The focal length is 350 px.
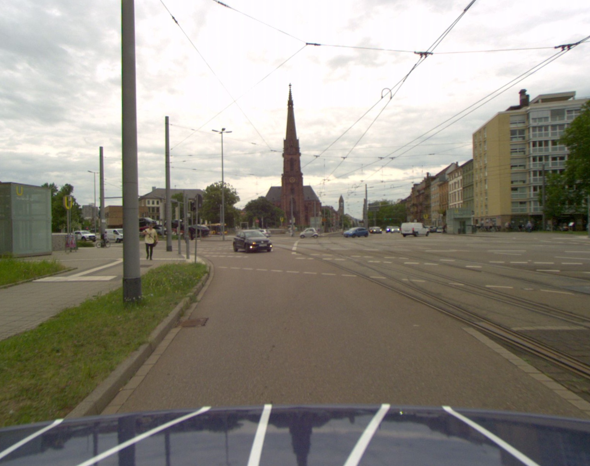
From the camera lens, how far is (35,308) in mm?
6701

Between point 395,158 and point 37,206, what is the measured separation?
2149 centimetres

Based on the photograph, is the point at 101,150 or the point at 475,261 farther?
the point at 101,150

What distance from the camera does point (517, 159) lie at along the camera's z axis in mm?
68749

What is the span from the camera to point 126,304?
6071 mm

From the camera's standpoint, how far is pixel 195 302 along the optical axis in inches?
307

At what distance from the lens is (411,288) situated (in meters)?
8.52

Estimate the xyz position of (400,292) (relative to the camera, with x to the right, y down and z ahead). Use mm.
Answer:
(2365, 1362, 8244)

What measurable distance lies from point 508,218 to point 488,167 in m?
12.7

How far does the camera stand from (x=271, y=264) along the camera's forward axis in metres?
14.8

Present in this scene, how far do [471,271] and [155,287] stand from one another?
977cm

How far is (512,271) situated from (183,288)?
33.4ft

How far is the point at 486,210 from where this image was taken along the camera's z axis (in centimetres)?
7762

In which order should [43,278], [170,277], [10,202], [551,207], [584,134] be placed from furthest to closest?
[551,207]
[584,134]
[10,202]
[43,278]
[170,277]

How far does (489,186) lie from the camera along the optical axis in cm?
7561

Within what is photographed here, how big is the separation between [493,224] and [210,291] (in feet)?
254

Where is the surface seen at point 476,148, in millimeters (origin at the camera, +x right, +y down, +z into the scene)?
(40873, -19285, 83133)

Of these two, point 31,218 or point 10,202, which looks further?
point 31,218

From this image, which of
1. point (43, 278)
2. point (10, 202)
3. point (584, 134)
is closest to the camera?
point (43, 278)

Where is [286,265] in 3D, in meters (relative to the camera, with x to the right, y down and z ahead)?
(-0.44, 1.33, 14.41)

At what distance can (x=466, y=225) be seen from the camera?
58.7 metres

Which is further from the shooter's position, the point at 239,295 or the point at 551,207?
the point at 551,207

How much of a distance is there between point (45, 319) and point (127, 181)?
2.87 m
